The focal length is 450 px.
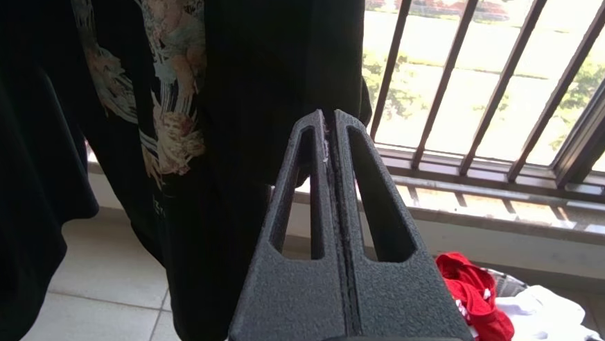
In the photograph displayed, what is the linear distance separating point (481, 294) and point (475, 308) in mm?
100

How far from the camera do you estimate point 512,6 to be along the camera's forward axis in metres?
0.902

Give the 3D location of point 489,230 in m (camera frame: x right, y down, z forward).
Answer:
(0.486, 0.154, 1.198)

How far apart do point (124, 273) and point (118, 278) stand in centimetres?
2.1

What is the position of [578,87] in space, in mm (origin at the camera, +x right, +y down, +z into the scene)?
(638, -194, 1050)

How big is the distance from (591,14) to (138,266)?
4.157 feet

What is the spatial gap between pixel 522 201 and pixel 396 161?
0.351 metres

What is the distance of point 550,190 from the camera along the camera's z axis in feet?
3.904

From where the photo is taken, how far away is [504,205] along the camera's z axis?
120.2 centimetres

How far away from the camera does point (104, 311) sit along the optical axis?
1198 mm

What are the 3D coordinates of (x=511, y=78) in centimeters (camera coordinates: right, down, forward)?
(47.8, -21.2, 103.2)

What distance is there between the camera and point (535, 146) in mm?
1205

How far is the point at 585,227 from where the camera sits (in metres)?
1.177

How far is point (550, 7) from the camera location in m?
0.898

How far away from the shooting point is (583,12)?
0.904m

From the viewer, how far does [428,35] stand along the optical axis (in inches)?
37.99

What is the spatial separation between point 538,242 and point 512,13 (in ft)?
2.054
